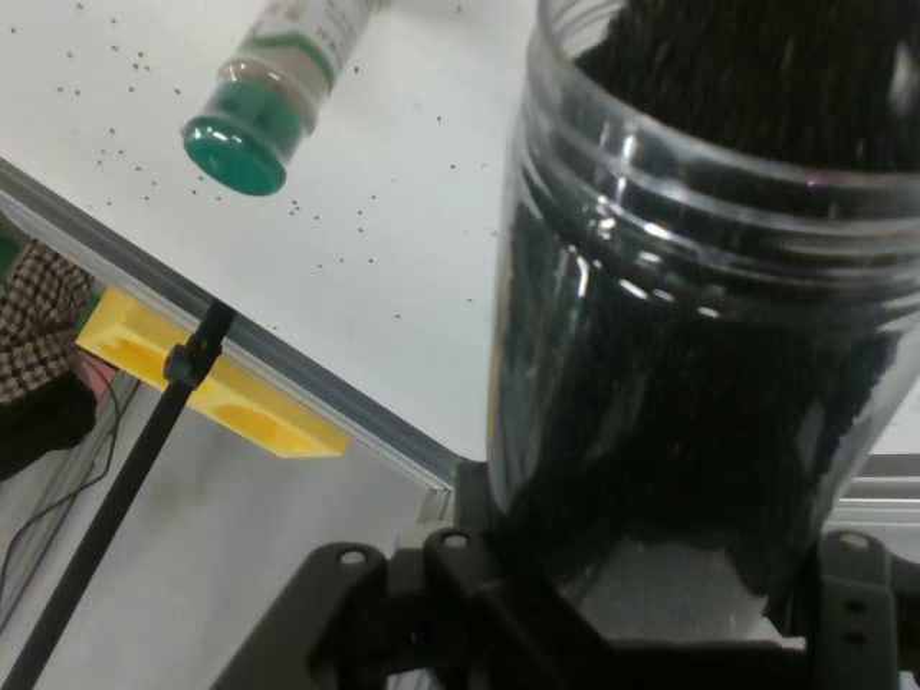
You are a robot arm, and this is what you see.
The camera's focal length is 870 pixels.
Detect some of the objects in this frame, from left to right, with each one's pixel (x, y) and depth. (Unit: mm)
- black metal rod: [32, 660]; 671 mm
- yellow plastic part: [125, 334]; 922 mm
- bottle with green cap: [269, 97]; 299 mm

